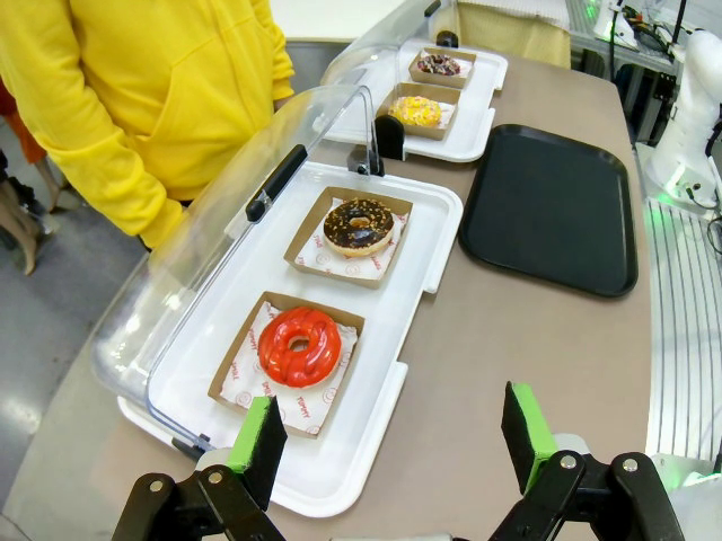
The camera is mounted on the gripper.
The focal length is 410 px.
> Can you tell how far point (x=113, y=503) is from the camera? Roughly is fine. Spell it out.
three hundred sixty-four millimetres
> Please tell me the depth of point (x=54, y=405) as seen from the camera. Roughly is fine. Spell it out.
one thousand four hundred twenty-four millimetres
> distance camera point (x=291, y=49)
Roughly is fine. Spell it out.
nine hundred forty-six millimetres
